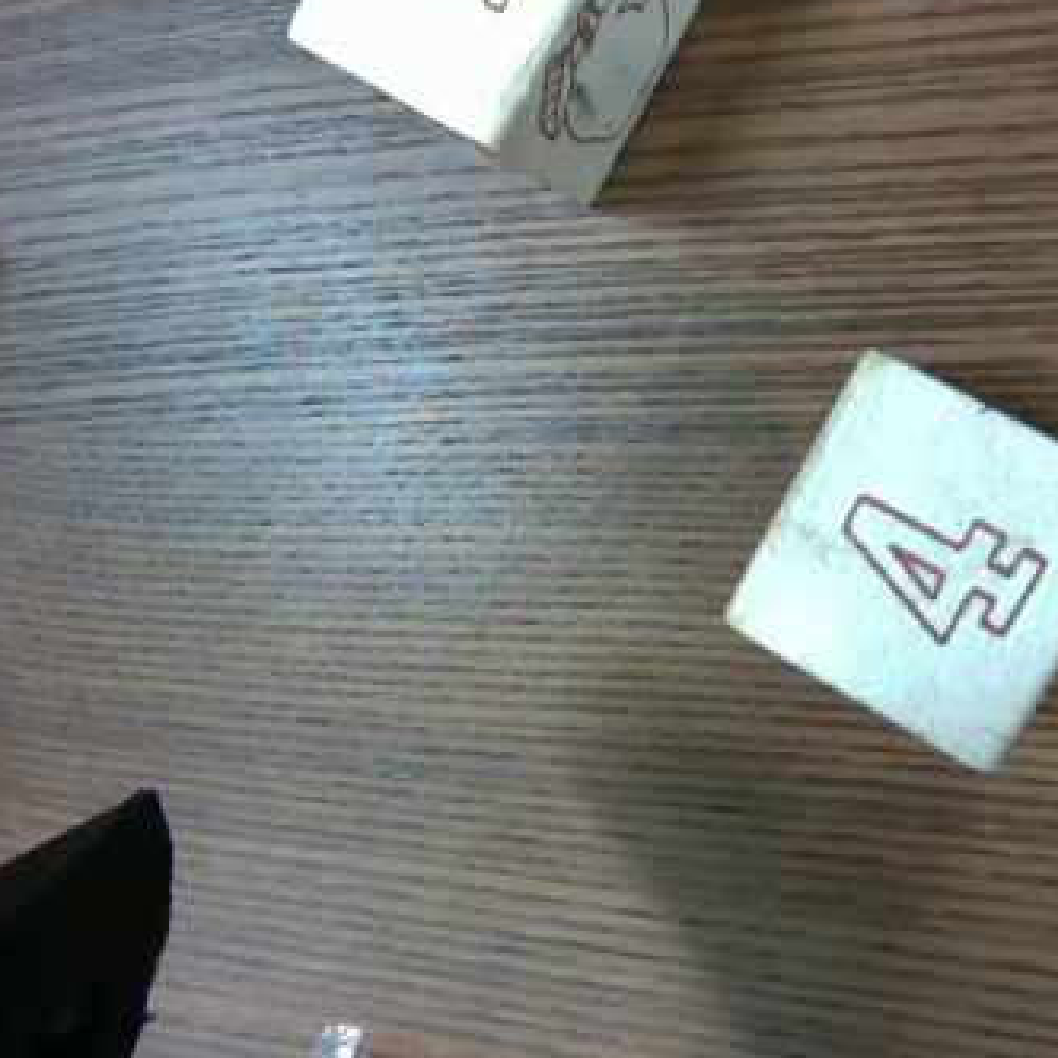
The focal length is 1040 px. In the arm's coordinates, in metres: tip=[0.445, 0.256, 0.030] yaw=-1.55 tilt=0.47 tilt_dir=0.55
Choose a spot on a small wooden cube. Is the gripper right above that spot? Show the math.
Small wooden cube: pixel (951, 536)
Spot straight below the gripper: (743, 746)
Gap right in the image ≈ 0.025 m
Gap up in the image ≈ 0.029 m
Image right, in the arm's axes = (cos(yaw), sin(yaw)) = (cos(-1.55), sin(-1.55)) = (0.021, -1.000)
Image up, in the arm's axes = (-sin(yaw), cos(yaw)) = (1.000, 0.021)
Move = gap right × image right + gap up × image up = 0.025 × (0.021, -1.000) + 0.029 × (1.000, 0.021) = (0.030, -0.024) m
Target = tip + move = (0.445, 0.256) + (0.030, -0.024) = (0.475, 0.232) m
Length of the move = √(0.030² + (-0.024)²) = 0.038 m
Lined up (within 0.02 m)? 0.038 ≥ 0.02, so no
